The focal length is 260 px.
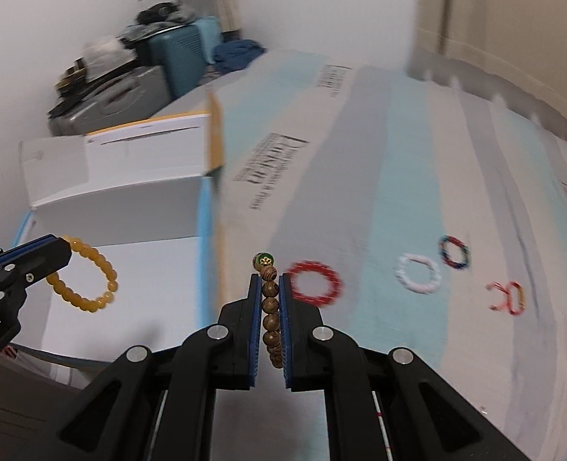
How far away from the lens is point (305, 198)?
0.456 meters

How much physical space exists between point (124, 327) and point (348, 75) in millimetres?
1036

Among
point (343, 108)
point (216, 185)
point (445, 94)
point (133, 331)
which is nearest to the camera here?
point (133, 331)

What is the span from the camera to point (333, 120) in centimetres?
66.0

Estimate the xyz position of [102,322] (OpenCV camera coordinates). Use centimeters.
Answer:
(-26.4, 14.0, 29.5)

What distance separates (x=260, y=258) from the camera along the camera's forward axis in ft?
0.420

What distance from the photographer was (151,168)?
0.508m

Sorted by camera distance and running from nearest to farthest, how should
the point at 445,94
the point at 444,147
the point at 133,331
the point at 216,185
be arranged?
the point at 133,331 → the point at 216,185 → the point at 444,147 → the point at 445,94

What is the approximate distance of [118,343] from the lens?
279 mm

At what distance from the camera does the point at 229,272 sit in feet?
1.183

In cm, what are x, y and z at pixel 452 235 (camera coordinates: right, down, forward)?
(30.7, 1.2, 39.8)

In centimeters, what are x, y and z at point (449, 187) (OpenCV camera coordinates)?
(37.2, -9.2, 48.5)

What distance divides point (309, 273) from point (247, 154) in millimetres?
319

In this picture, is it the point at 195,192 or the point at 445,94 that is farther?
the point at 445,94

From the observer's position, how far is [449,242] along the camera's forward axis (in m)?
0.388

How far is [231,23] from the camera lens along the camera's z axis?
886 millimetres

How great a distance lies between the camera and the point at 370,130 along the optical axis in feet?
2.048

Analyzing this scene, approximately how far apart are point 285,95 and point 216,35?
0.551 meters

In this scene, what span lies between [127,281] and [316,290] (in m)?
0.284

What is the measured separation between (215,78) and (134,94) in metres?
0.376

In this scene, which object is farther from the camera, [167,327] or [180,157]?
[180,157]

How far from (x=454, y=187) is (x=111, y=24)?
1.347 meters

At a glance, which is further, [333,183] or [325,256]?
[333,183]
